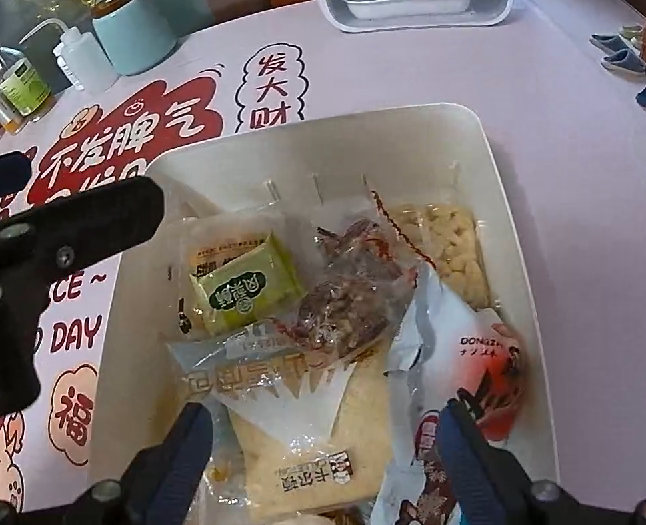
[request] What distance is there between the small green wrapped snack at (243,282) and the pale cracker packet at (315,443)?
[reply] about 4.1 in
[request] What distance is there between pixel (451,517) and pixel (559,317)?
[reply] about 6.2 in
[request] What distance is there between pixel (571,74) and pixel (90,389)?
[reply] about 23.5 in
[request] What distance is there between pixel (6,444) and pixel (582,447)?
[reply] about 20.0 in
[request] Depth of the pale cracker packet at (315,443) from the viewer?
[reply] about 7.8 in
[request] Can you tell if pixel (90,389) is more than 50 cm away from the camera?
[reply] no
